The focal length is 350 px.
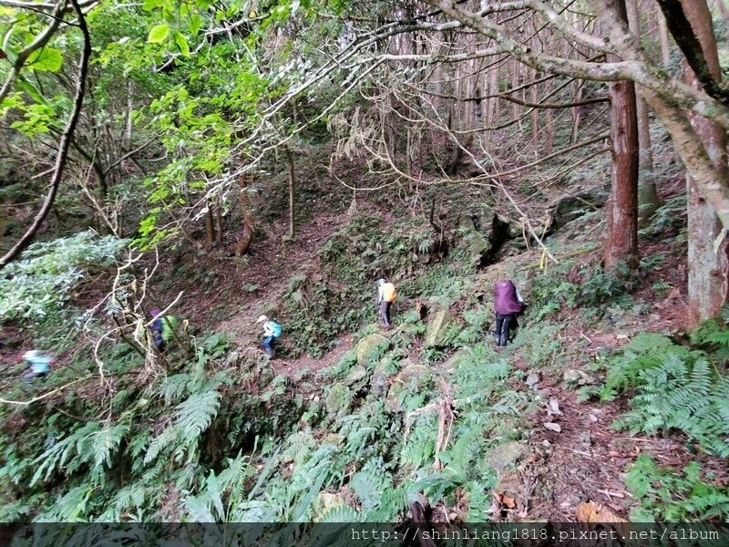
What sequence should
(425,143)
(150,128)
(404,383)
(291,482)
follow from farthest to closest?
(425,143) > (150,128) > (404,383) > (291,482)

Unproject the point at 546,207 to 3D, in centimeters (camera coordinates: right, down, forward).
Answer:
(506, -184, 961)

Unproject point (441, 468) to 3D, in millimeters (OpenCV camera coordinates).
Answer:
(810, 2047, 3633)

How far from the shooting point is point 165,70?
9102 millimetres

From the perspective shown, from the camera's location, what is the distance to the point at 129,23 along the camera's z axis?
7.02 metres

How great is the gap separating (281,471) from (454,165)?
11.0 meters

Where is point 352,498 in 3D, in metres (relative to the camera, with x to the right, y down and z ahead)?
(-0.14, 2.48, 3.82)

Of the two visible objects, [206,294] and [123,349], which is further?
[206,294]

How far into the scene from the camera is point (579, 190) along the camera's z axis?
9328 mm

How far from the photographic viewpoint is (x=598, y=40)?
6.41 ft

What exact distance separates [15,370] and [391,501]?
9845mm

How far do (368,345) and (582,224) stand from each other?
18.5 ft

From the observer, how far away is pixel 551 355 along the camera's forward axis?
4.63 metres

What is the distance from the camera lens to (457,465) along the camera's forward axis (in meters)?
3.46

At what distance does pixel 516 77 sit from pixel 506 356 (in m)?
12.7

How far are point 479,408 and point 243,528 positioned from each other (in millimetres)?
2823

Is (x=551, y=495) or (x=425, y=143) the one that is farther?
(x=425, y=143)

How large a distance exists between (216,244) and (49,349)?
4921 millimetres

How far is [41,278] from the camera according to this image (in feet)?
17.5

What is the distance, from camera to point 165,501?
18.0 ft

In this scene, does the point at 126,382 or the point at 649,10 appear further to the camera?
the point at 649,10

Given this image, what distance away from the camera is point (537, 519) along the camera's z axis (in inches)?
103

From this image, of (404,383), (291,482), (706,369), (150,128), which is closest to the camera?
(706,369)
